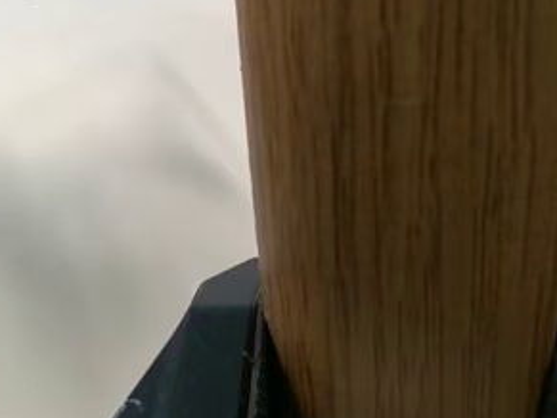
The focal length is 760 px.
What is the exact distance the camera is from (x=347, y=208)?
6.1cm

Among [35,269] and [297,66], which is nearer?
[297,66]

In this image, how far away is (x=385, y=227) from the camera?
61 millimetres

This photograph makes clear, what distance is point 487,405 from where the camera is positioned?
70 millimetres

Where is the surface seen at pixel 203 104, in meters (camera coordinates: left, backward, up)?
(0.035, -0.356, 0.049)

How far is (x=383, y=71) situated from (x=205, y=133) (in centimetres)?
28.0

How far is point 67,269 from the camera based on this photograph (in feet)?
0.880

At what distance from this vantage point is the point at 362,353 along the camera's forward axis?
0.067 m

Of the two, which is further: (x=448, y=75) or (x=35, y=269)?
(x=35, y=269)

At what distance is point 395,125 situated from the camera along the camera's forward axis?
5.8 centimetres

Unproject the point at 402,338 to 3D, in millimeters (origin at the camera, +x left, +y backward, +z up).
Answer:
(-11, -66, -11)

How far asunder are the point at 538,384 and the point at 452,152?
0.026 meters

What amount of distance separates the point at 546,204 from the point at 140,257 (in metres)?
0.218

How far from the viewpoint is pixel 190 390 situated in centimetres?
6.5

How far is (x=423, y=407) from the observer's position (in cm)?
6.9

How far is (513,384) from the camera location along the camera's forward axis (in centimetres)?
6.9

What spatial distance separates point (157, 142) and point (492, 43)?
28.6 cm

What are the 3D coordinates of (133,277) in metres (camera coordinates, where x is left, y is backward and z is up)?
(0.049, -0.258, -0.023)

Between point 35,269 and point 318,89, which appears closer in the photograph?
point 318,89
